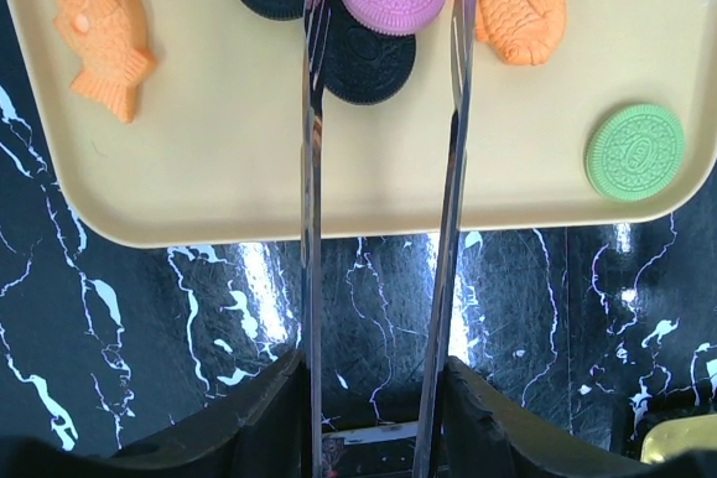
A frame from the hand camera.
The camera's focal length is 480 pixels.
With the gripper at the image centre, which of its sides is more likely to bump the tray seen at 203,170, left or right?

Left

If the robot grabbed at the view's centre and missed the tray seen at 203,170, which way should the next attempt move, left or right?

Left

